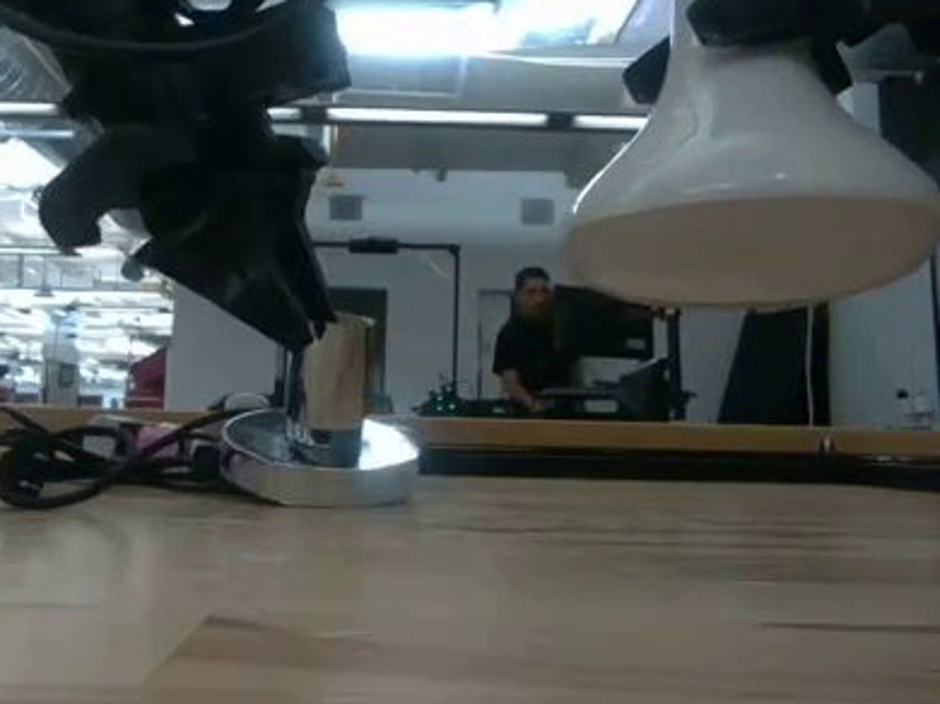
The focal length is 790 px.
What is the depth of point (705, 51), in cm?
24.0
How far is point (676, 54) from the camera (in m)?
0.24
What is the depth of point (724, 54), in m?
0.24
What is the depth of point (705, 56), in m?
0.24
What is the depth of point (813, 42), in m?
0.25
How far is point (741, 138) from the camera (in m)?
0.31
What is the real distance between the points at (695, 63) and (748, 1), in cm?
4.5
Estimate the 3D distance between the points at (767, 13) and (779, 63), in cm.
6.0
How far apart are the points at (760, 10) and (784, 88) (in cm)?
6.1
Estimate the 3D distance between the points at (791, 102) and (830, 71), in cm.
1.4
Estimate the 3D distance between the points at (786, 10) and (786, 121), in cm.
10.6
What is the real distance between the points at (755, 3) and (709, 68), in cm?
4.6
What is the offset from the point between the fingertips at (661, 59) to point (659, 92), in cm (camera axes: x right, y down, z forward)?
0.6, 0.3, 1.8
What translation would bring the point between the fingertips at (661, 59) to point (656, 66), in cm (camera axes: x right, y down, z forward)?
0.5, -0.5, 1.9
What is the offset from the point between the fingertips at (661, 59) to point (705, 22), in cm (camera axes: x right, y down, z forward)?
0.3, -0.1, -2.2
